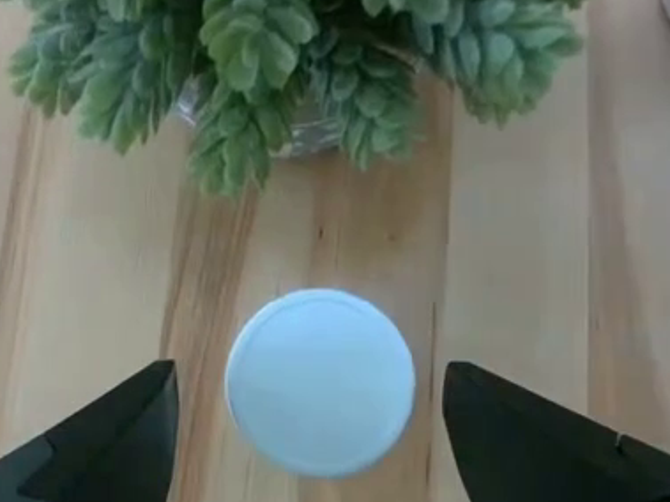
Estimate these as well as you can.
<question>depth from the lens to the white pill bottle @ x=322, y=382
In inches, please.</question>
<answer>4.3 in.</answer>
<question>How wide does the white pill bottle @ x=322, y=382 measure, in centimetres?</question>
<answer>3.7 cm.</answer>
